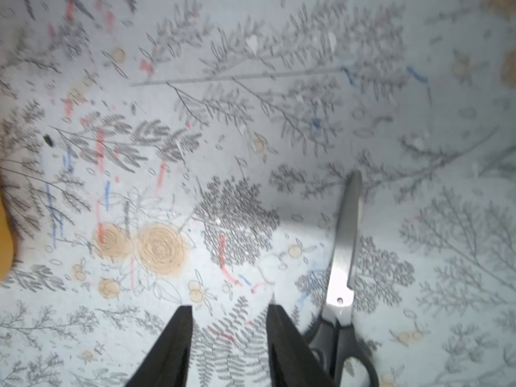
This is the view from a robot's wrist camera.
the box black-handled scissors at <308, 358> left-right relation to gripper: right
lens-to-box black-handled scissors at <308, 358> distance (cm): 7
